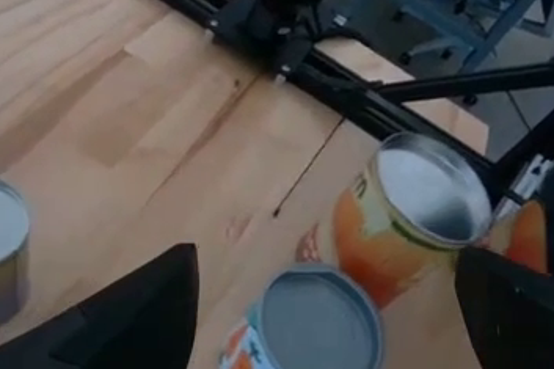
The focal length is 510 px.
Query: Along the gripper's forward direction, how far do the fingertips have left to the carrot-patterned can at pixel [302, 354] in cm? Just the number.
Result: 9.4
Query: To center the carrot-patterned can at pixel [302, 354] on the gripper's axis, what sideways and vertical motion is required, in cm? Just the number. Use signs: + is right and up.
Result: -0.5, -9.6
